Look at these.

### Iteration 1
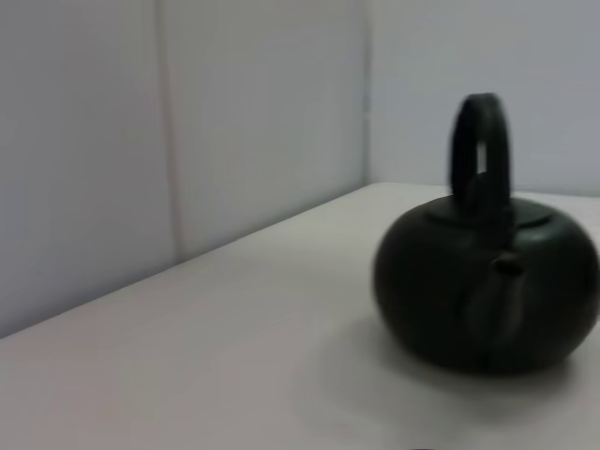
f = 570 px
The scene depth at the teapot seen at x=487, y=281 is 26.1 centimeters.

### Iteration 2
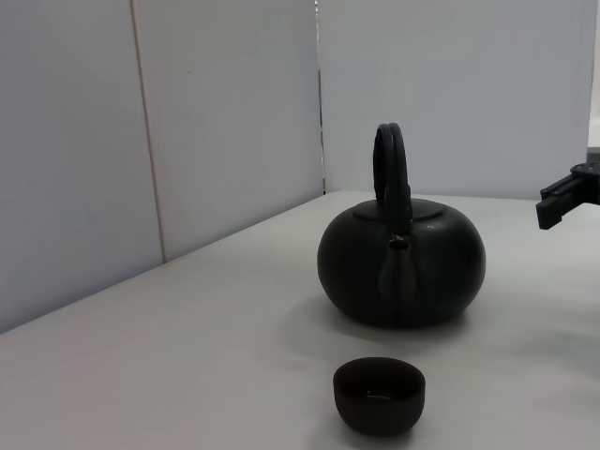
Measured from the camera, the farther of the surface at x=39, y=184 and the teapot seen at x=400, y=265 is the surface at x=39, y=184.
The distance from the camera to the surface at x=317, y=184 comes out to 96.9 centimeters.

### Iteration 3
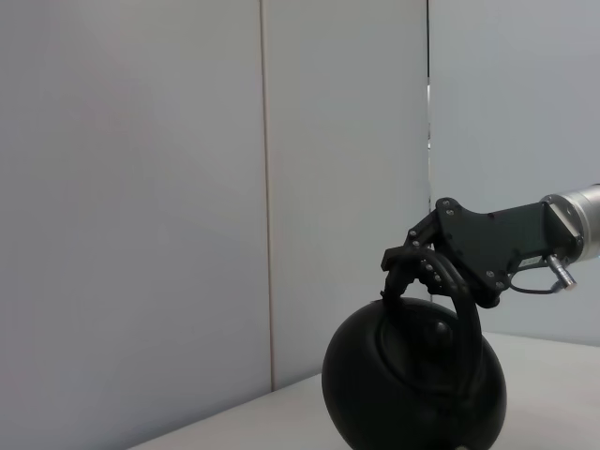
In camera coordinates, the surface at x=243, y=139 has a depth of 63.8 centimeters.
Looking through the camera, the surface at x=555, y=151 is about 84.8 centimeters away.
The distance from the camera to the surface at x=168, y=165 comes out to 56.3 centimeters.

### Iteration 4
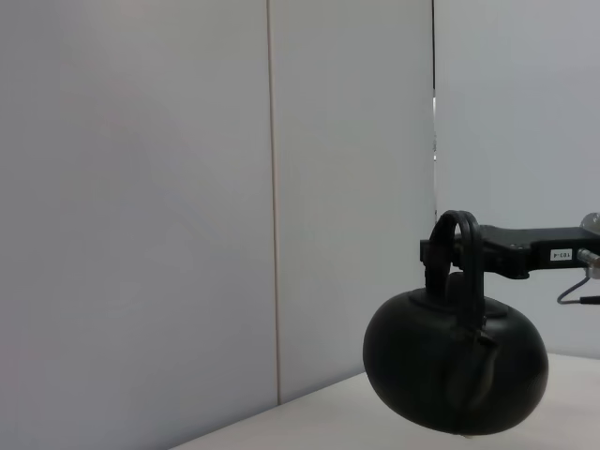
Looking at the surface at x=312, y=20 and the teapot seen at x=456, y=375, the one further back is the surface at x=312, y=20.
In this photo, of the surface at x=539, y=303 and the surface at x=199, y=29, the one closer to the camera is the surface at x=199, y=29.
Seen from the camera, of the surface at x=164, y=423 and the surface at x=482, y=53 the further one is the surface at x=482, y=53.
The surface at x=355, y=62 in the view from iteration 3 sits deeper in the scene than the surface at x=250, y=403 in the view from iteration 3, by 16.4 centimeters.
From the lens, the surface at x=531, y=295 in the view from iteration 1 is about 29.3 centimeters away.
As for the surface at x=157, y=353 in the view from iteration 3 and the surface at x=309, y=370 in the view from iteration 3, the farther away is the surface at x=309, y=370 in the view from iteration 3.
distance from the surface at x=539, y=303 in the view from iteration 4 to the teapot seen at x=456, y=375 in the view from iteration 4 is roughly 55.7 centimeters
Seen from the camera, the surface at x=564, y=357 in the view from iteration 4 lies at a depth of 85.2 centimeters.
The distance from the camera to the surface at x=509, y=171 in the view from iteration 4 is 89.8 centimeters.
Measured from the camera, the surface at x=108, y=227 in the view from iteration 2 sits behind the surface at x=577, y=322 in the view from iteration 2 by 15.0 centimeters.
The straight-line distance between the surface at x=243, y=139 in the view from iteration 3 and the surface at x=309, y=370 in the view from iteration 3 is 30.6 centimeters.
